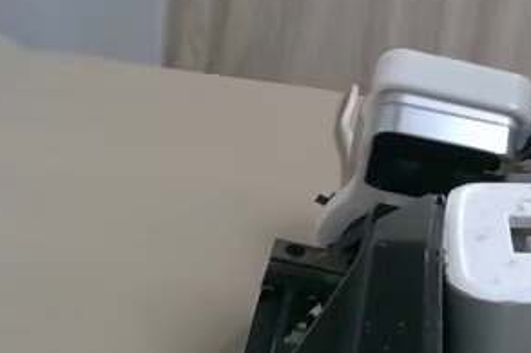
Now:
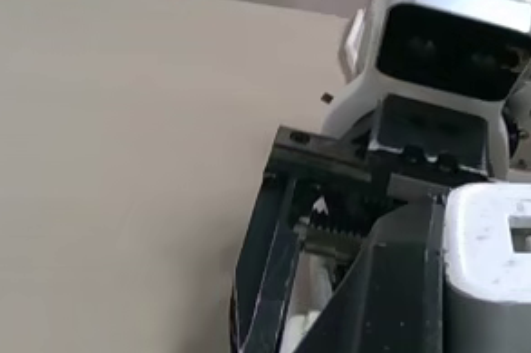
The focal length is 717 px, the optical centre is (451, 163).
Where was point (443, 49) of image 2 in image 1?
[427, 170]
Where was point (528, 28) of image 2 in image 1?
[504, 149]
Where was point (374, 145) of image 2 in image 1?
hidden
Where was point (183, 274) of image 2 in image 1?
out of view
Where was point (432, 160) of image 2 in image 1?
hidden
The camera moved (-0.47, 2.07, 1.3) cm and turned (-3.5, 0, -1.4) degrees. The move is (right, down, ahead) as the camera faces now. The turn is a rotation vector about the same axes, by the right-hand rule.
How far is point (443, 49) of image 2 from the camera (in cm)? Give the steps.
In image 1: (427, 170)
Lens distortion: small
Without the rotation = (427, 170) rotated by (3.5, 0, 1.4) degrees = (427, 126)
Disparity in y = 126 - 49 = 77 px
Pixels from centre = 126 - 163 = -37 px
Depth = (focal length * move down - pixels from centre * move ahead) / disparity = (717 * 2.07 - (-37) * 1.3) / 77 = (1484.19 - (-48.1)) / 77 = 1532.29 / 77 = 19.9 cm
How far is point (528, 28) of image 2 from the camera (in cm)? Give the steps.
In image 1: (504, 149)
Lens distortion: small
Without the rotation = (504, 149) rotated by (3.5, 0, 1.4) degrees = (505, 106)
Disparity in y = 106 - 28 = 78 px
Pixels from centre = 106 - 163 = -57 px
Depth = (focal length * move down - pixels from centre * move ahead) / disparity = (717 * 2.07 - (-57) * 1.3) / 78 = (1484.19 - (-74.1)) / 78 = 1558.29 / 78 = 20.0 cm
